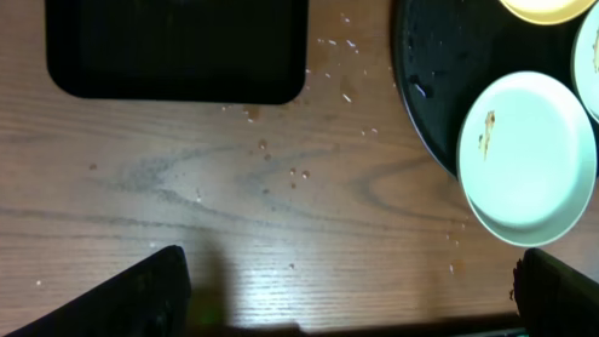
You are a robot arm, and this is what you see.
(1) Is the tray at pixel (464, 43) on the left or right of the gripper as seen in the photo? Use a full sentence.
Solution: With respect to the fingers, the tray at pixel (464, 43) is located on the right.
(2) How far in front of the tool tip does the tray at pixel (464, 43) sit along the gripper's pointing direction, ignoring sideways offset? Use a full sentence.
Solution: The forward offset of the tray at pixel (464, 43) from the gripper's fingertips along the gripper's pointing direction is 33.5 cm.
